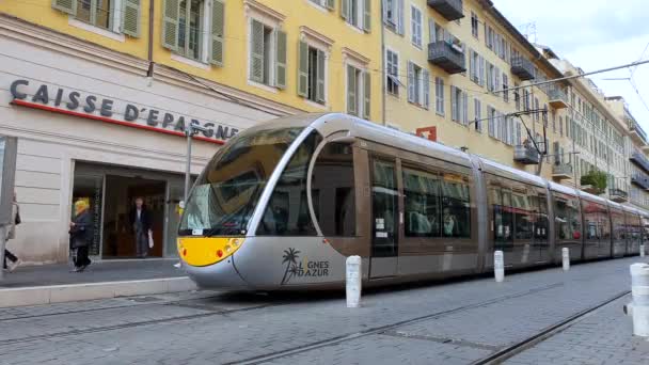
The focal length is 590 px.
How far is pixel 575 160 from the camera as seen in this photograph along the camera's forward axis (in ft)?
171

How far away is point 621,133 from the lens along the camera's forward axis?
74812 mm

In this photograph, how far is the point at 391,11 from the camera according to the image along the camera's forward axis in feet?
87.7

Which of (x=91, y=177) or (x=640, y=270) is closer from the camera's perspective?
(x=640, y=270)

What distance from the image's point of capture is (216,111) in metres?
17.6

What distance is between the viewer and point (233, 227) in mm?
8555

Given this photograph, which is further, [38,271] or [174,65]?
[174,65]

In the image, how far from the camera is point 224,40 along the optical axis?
17.8 metres

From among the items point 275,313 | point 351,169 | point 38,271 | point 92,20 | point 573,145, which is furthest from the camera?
point 573,145

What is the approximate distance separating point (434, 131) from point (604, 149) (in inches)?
1834

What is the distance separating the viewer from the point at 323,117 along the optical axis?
9875mm

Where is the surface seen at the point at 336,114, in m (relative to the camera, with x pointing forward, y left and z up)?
(10.18, -0.21, 1.17)

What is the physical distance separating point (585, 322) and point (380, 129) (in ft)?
16.2

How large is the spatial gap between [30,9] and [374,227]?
362 inches

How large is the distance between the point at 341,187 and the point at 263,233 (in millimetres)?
1731

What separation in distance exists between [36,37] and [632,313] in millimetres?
12754

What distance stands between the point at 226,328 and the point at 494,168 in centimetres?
1050

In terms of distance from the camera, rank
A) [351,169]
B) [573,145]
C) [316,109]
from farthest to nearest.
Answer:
1. [573,145]
2. [316,109]
3. [351,169]

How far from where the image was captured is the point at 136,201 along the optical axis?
16141 millimetres

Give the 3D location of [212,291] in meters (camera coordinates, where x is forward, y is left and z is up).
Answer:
(10.70, 2.03, -1.99)

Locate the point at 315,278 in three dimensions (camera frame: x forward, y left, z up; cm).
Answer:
(913, 14, -148)

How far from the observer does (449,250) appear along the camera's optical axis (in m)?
12.6

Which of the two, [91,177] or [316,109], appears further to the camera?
[316,109]
